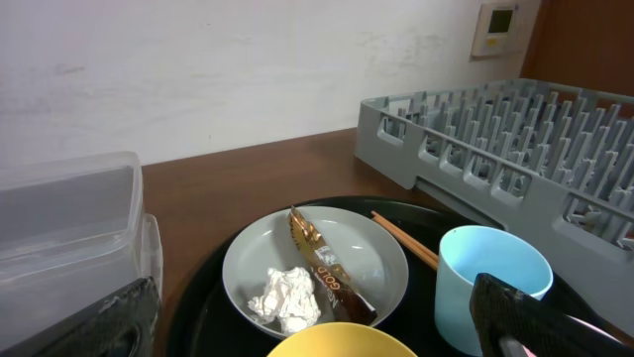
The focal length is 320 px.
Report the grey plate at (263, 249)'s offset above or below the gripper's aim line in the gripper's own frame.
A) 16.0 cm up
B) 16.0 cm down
B
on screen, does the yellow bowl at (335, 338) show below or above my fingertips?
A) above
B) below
B
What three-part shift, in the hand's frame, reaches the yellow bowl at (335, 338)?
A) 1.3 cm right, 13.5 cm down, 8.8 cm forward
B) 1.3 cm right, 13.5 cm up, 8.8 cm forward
A
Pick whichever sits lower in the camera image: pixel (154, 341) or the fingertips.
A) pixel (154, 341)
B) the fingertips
A
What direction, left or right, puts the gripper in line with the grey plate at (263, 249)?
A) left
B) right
A
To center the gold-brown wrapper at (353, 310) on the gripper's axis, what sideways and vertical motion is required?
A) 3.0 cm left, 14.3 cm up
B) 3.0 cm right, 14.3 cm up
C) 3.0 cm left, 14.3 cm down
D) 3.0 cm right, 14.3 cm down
D
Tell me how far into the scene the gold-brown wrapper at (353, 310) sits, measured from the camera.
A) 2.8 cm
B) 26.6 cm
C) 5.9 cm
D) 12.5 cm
B
